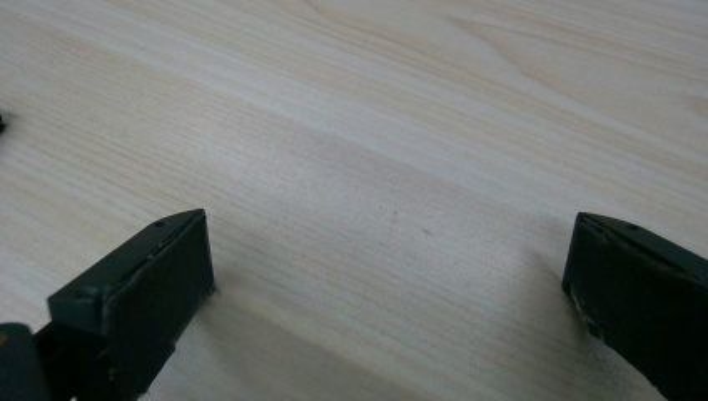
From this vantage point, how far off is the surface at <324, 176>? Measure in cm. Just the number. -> 11.4
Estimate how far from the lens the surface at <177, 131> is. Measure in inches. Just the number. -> 4.8
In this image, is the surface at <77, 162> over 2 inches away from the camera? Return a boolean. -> true
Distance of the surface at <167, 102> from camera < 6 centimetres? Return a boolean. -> false
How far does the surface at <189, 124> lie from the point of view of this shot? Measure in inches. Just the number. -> 4.8
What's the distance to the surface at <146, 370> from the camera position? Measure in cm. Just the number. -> 6.1
